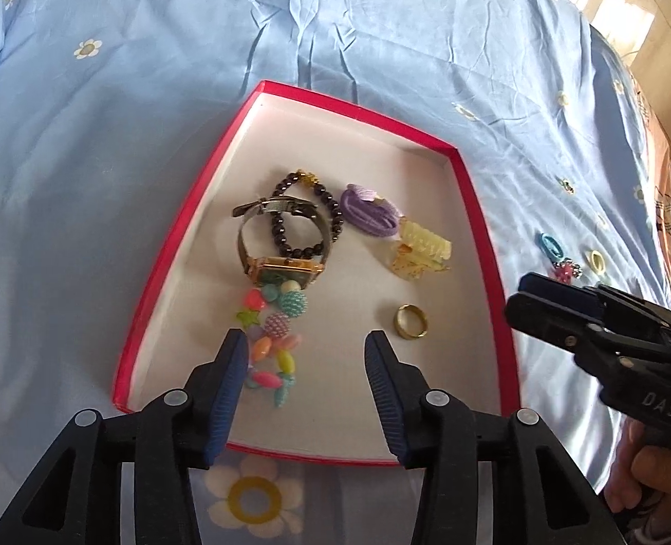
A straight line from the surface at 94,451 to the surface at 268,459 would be 9.7 cm long.
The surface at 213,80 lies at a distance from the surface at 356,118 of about 18.0 cm.
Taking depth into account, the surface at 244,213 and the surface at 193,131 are 11.7 cm apart.
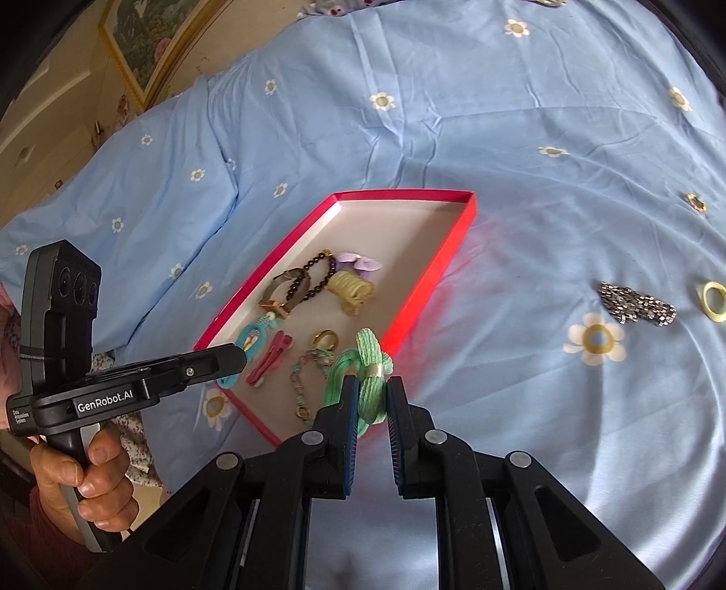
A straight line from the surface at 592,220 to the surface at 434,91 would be 38.8 cm long.
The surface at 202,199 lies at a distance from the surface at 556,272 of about 86.4 cm.
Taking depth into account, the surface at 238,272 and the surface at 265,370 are 28.2 cm apart.
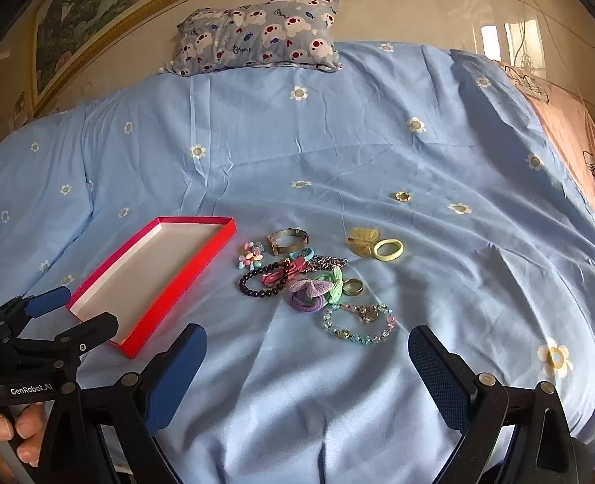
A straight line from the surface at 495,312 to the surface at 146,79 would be 110.5 cm long.
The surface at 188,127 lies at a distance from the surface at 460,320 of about 76.6 cm.
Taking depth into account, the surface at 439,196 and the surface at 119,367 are 57.8 cm apart.
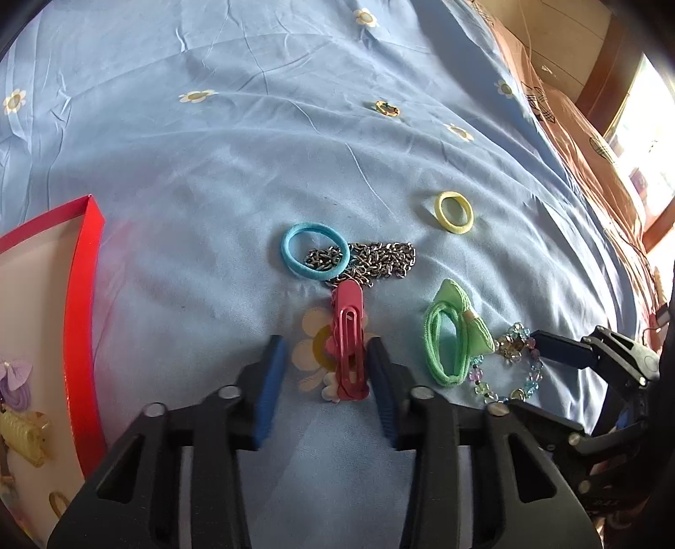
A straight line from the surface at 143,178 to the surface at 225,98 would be 13.6 cm long.
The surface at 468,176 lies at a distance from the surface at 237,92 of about 26.4 cm.
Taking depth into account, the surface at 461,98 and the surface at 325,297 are 49.9 cm apart.
